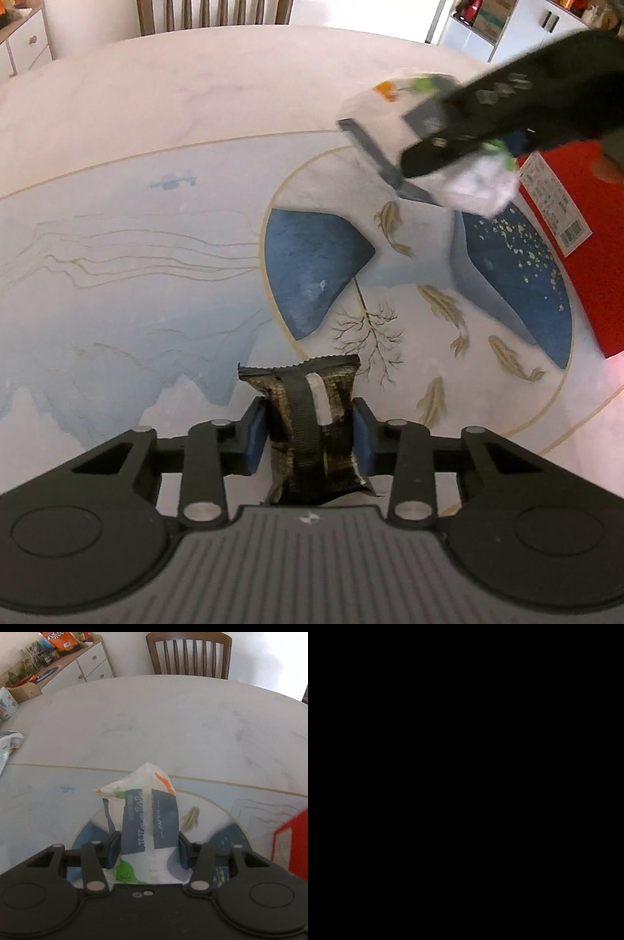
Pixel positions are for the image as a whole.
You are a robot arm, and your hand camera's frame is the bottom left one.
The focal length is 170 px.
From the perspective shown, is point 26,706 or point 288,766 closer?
point 288,766

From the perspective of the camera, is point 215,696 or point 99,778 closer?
point 99,778

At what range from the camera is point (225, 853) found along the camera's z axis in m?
0.084

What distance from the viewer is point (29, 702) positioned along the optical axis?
0.504 m

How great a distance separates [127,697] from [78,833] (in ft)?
0.994

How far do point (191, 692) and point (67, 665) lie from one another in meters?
0.645

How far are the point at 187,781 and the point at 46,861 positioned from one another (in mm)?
198

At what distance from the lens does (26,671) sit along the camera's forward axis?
22.46 inches

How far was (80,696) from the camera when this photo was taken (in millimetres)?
409

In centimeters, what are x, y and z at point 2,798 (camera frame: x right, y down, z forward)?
(-33.5, 2.3, 28.4)

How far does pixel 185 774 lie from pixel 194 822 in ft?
0.224

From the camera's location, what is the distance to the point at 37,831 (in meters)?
0.233

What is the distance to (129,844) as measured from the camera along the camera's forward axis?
105 mm

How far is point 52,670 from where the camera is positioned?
57.5 centimetres

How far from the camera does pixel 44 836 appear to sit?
0.747ft

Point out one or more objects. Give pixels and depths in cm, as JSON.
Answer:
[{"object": "wooden chair", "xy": [188, 656], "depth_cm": 79.9}, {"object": "white cabinet", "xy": [83, 666], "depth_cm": 70.7}, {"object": "white tissue pack", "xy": [145, 819], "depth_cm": 11.1}]

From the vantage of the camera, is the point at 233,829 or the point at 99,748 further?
the point at 99,748

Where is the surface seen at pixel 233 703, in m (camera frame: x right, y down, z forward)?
(0.161, -0.168, 0.305)
